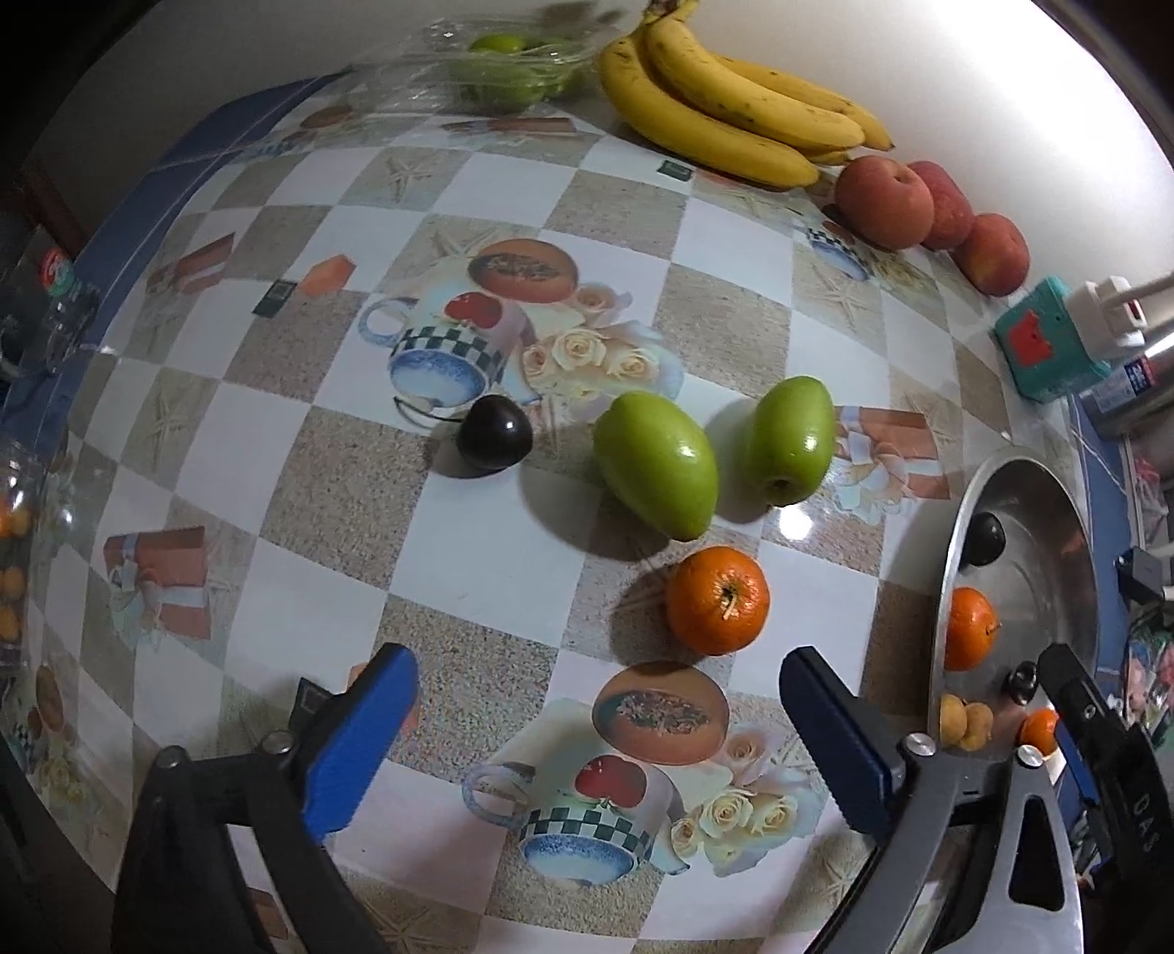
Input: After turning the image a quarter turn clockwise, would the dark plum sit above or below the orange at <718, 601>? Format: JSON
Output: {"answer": "above"}
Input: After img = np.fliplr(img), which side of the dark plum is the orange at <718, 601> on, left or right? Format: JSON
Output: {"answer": "left"}
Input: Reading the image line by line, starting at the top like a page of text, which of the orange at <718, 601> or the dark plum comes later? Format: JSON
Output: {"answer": "the orange"}
